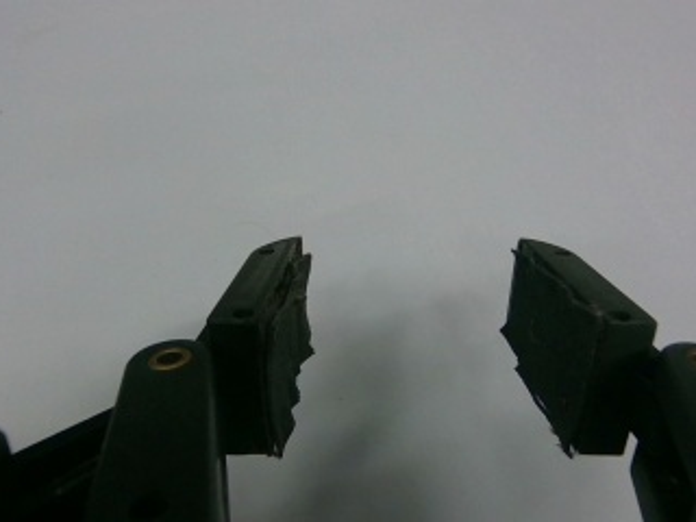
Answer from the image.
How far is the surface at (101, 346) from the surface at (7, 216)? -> 7.2 cm
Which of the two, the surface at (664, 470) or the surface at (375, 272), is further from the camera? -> The surface at (375, 272)
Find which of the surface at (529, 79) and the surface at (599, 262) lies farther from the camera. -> The surface at (529, 79)
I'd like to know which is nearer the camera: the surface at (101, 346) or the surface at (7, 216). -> The surface at (101, 346)
